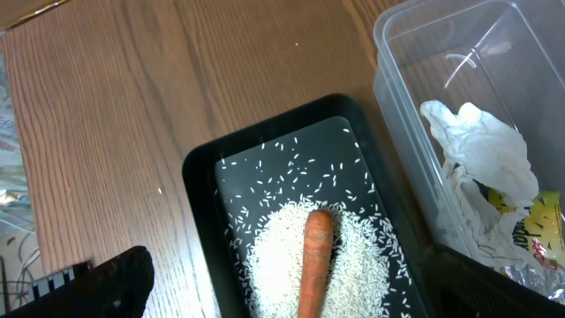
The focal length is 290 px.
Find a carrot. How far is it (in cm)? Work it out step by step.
Position in the image: (319, 230)
Edges: (302, 263), (328, 265)
Size in pixels = √((328 − 302)² + (265 − 263)²) = 26 px
Physical size ≈ 2.4 cm
Distance from the camera = focal length × physical size / size in pixels = 290 × 2.4 / 26 = 26.8 cm
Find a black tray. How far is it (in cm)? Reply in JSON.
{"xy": [327, 124], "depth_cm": 30.8}
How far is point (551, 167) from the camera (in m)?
0.26
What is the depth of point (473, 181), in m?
0.25
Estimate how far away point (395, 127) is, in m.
0.27
